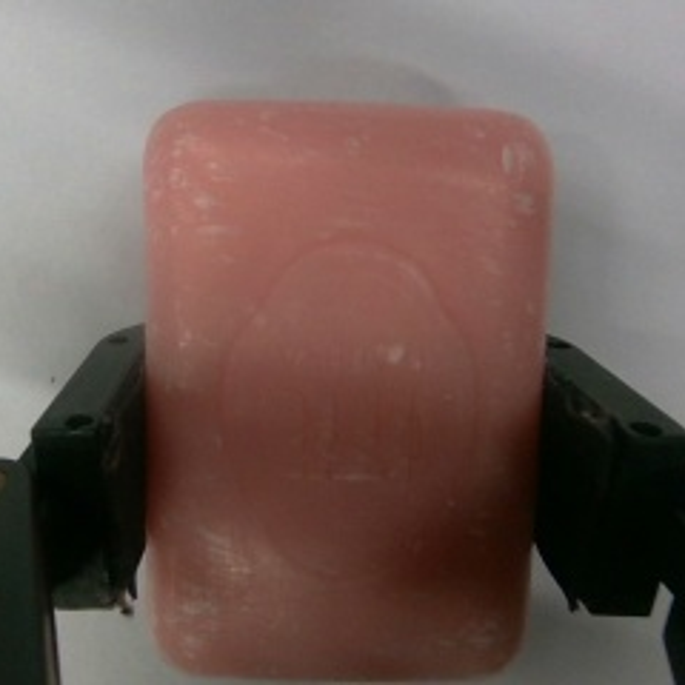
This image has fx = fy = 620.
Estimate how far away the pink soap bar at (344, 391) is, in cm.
7.0
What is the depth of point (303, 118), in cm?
6.7
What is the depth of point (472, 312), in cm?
6.8
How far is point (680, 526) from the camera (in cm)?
6.4
